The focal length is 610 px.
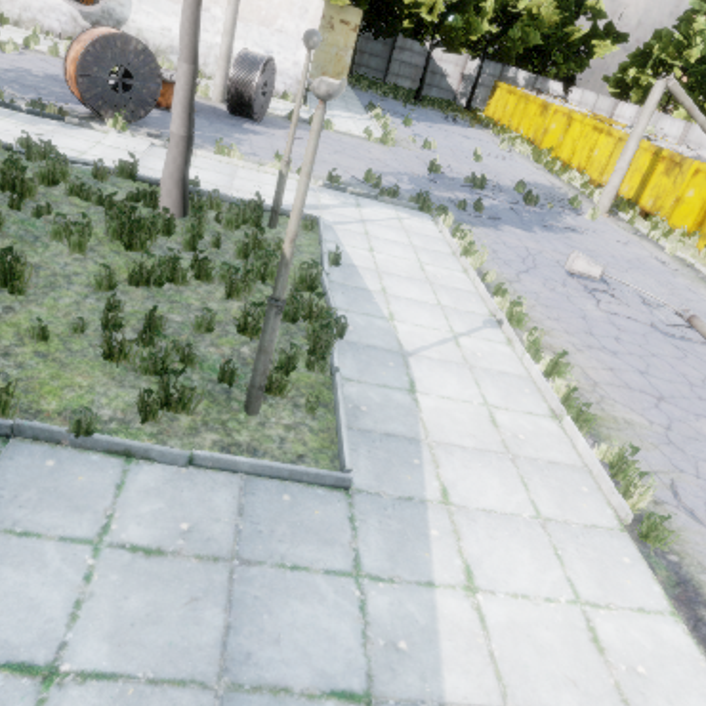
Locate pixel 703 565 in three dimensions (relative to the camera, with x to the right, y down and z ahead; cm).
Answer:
(356, 216, 624)

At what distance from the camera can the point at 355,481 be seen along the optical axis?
5915 millimetres

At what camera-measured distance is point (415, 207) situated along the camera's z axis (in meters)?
15.8

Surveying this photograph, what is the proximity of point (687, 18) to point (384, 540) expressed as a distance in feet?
150

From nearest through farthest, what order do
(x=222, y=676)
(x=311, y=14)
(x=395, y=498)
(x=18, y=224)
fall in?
(x=222, y=676) → (x=395, y=498) → (x=18, y=224) → (x=311, y=14)

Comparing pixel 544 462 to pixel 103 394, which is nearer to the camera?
pixel 103 394

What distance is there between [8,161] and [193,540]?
865 centimetres

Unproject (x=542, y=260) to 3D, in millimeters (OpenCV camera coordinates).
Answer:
(4609, -2253, 14841)

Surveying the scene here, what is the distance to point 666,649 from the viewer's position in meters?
5.13

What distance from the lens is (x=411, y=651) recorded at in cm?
445

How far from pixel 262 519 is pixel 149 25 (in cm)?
2502

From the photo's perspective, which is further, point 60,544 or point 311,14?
point 311,14

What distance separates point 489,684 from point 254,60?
749 inches

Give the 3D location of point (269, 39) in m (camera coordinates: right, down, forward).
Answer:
(-3.38, -12.79, 24.79)

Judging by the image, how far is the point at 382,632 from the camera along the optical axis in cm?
453

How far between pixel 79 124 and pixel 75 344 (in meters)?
9.75

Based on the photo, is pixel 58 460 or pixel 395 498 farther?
pixel 395 498

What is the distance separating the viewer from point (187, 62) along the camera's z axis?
955 centimetres

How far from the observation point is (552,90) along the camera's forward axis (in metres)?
48.6

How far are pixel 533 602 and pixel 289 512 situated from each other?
221 centimetres

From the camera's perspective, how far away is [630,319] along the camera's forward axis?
12643 mm

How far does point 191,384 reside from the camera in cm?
657

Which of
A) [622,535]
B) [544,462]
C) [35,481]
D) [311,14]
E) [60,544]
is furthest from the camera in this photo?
[311,14]
